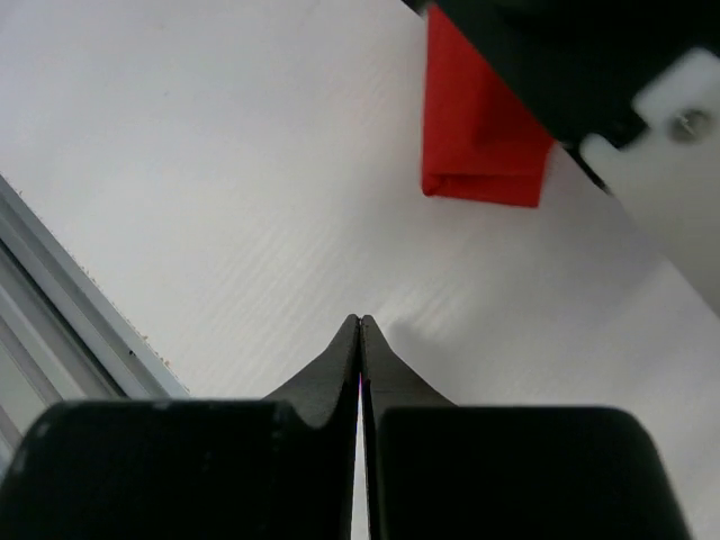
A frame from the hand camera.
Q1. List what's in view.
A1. Dark gripper fingers, a red item that looks like folded cloth, a metal rail, a white surface, and a black and white part with a screw.

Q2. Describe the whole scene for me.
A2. The camera looks down past dark gripper fingers at a plain white surface bordered by a grey metal rail on the left. A red, folded-looking item lies near the top, partly hidden by a blurry black and white part with a screw in it. Soft shadows fall across the surface.

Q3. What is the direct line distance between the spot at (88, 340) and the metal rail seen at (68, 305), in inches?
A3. It comes to 1.0 in.

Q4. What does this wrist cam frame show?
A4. A black two-fingered gripper is over a white surface, with a folded-looking red item near the top and a metal rail at the lower left.

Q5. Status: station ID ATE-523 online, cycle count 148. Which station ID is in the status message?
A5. The station ID is ATE-523.

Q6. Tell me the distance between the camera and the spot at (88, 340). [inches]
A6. The spot at (88, 340) sits about 9.5 in away.

